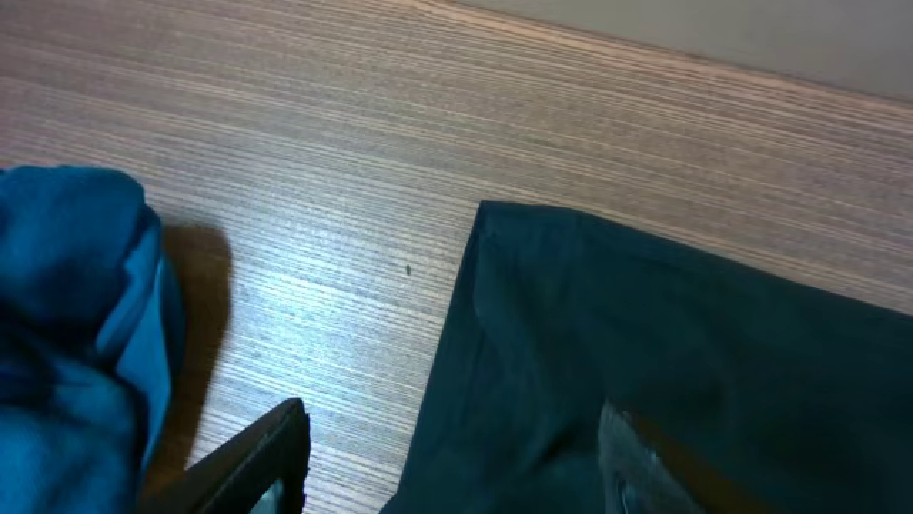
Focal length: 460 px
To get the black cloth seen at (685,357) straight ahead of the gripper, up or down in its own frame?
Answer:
down
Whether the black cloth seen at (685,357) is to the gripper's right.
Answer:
yep
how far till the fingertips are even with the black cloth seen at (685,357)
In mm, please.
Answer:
90 mm
